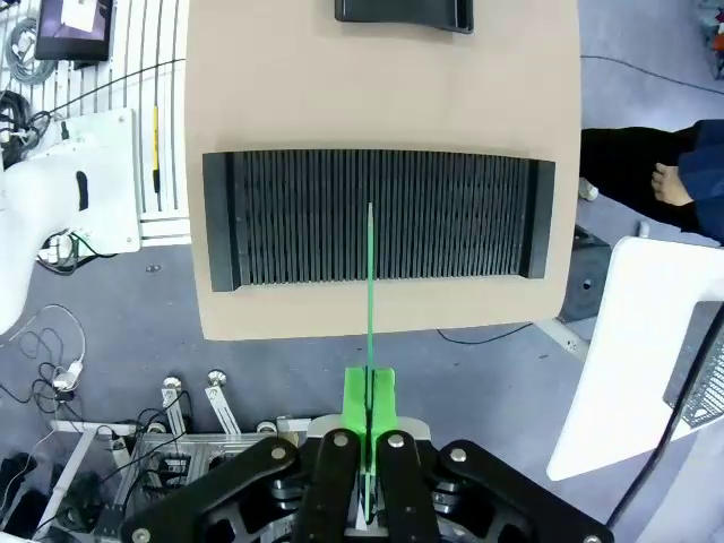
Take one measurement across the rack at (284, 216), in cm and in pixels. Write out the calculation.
True size ≈ 17.9 cm
Opposite edges: (377, 150), (381, 280)
Size in pixels = sqrt((381 - 377)^2 + (280 - 150)^2) = 130 px
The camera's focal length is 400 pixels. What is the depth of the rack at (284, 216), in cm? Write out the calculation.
Depth = focal length * true size / size in pixels = 400 * 17.9 / 130 = 55.1 cm
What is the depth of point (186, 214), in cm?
63.5
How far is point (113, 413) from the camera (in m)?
1.566
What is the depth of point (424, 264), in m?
0.570
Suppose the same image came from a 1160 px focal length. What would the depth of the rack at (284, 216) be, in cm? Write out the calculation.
Depth = focal length * true size / size in pixels = 1160 * 17.9 / 130 = 159.7 cm
